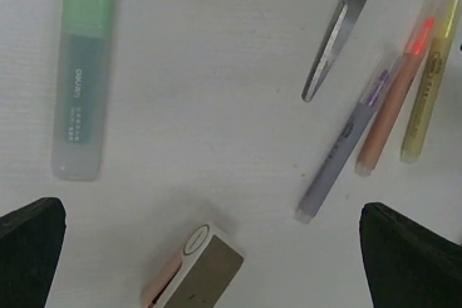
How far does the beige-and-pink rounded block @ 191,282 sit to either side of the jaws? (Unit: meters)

It comes to 0.013 m left.

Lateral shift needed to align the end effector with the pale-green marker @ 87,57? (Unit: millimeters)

64 mm left.

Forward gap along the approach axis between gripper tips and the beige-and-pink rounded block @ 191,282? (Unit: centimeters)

It's 2.8 cm.

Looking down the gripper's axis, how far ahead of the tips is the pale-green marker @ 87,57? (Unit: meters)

Approximately 0.107 m.

